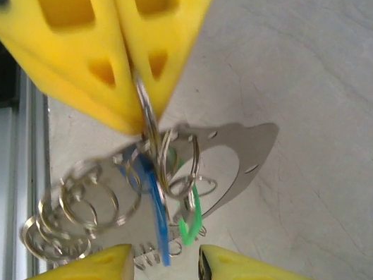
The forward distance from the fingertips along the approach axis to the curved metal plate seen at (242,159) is 0.189 m.
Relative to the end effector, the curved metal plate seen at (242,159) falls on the right.
